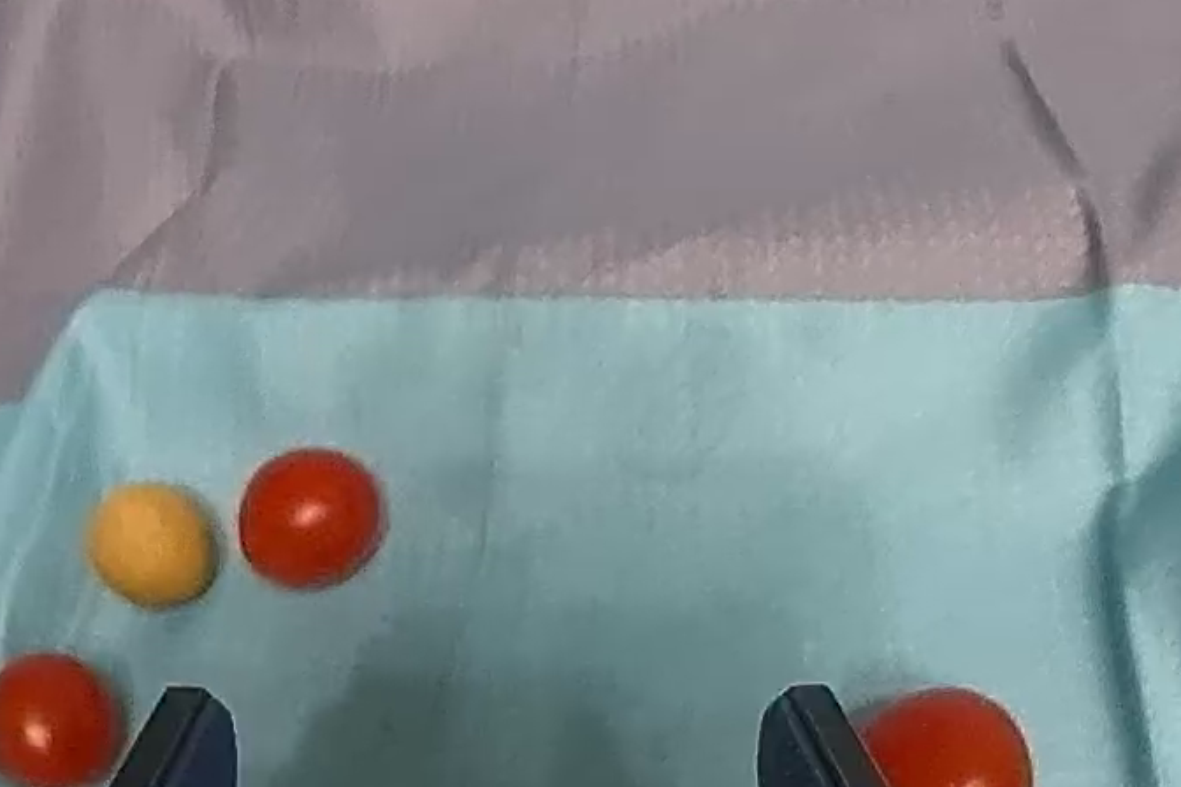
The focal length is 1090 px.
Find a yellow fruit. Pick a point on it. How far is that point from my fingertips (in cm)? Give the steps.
Where the fingertips would meet: pixel (508, 726), depth ≈ 12.9 cm
Yellow fruit: pixel (148, 540), depth ≈ 21.5 cm
Forward = object depth - fingertip depth = 21.5 - 12.9 = 8.6 cm
Right of the fingertips ≈ -7.3 cm
Down from the fingertips ≈ -1.3 cm
Total distance = sqrt(forward^2 + right^2 + down^2) = sqrt(8.6^2 + (-7.3)^2 + (-1.3)^2) = 11.4 cm
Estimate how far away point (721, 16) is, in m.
0.295
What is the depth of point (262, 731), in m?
0.202
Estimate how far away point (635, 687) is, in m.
0.193
